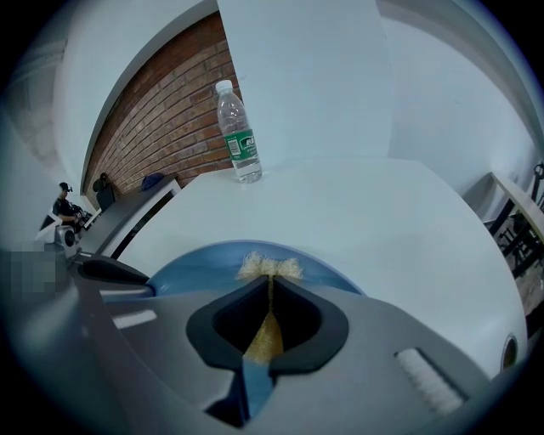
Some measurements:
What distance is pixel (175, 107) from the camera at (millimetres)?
I'd estimate 446 mm.

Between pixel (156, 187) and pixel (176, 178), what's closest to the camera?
Pixel (156, 187), it seems.

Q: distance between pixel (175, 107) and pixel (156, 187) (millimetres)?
About 470 mm, straight-line.

